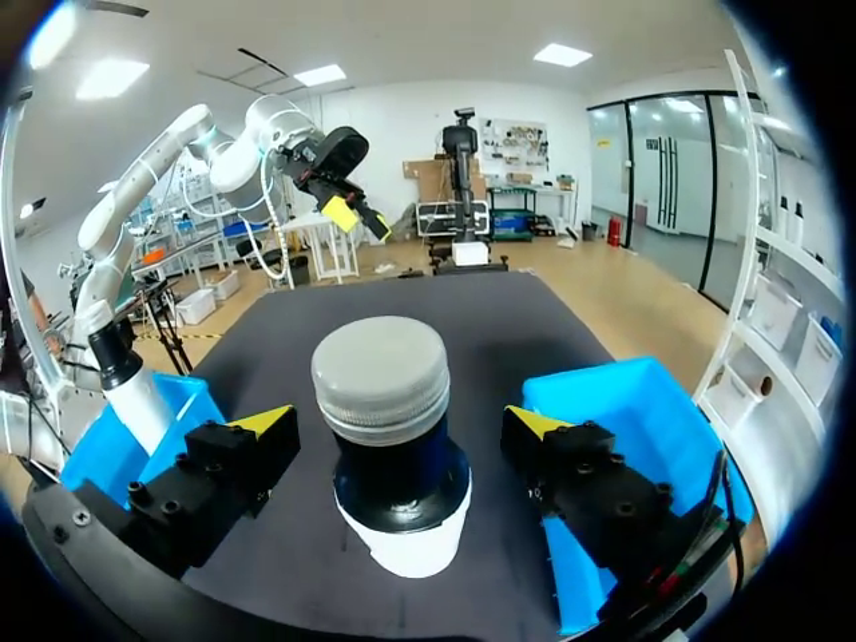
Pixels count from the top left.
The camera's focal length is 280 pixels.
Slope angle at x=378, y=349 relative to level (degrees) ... 5°
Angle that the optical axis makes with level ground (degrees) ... 30°
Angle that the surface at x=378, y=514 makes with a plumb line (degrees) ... 39°
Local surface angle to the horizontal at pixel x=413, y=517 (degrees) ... 46°
